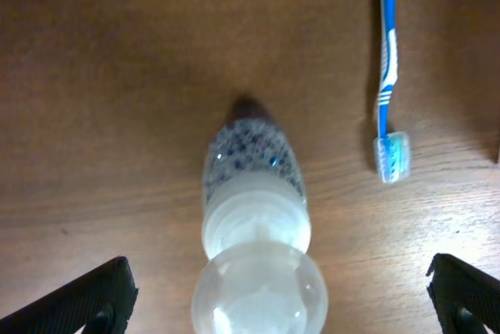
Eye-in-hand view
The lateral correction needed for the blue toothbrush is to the right.
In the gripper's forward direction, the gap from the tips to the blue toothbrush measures 14.1 cm.
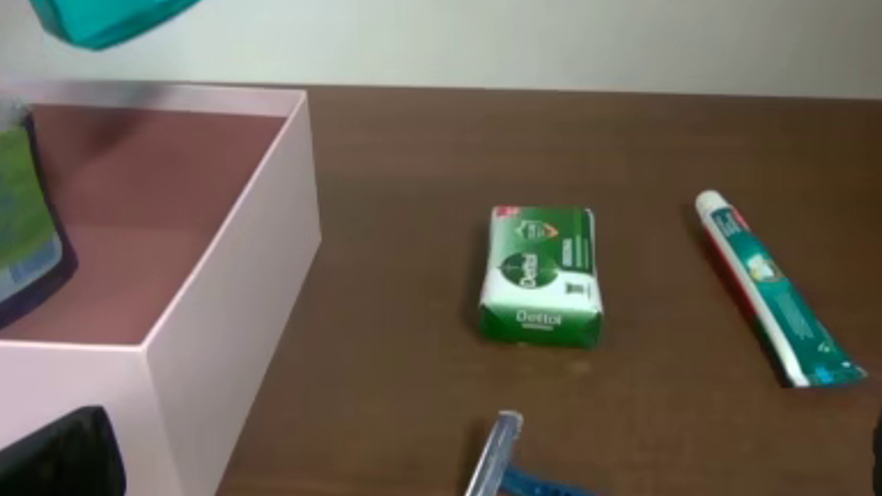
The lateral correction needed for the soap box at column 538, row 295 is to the right.
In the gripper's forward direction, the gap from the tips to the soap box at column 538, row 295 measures 22.0 cm.
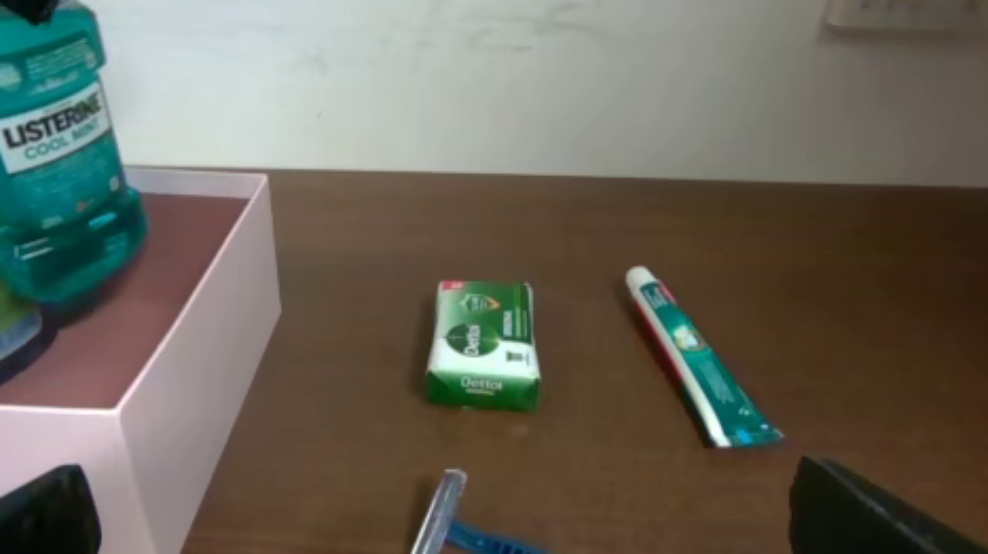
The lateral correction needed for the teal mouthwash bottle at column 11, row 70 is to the left.
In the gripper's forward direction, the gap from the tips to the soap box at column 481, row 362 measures 22.0 cm.
